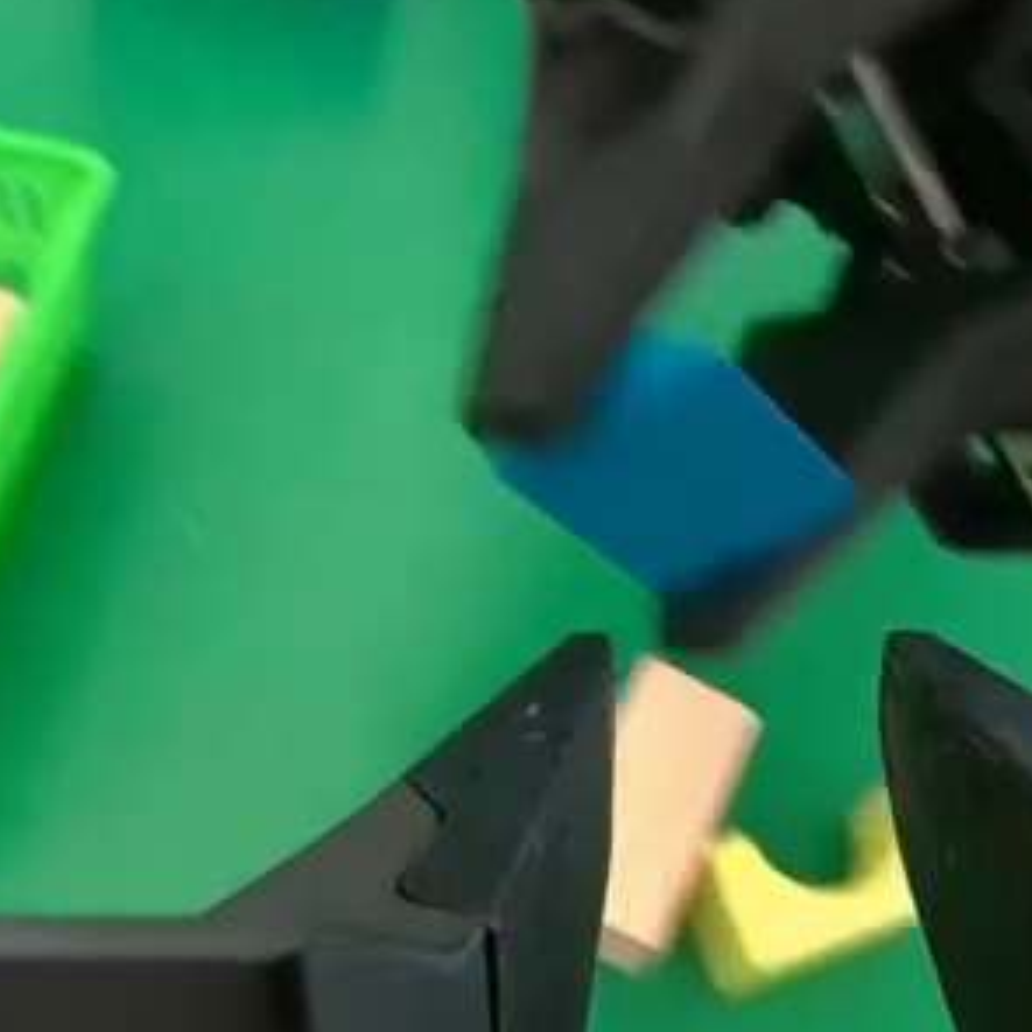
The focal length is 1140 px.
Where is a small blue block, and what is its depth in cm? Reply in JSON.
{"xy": [687, 481], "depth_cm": 13.5}
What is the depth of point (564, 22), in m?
0.151
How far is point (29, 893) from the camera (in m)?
0.243
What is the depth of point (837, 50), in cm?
13.4
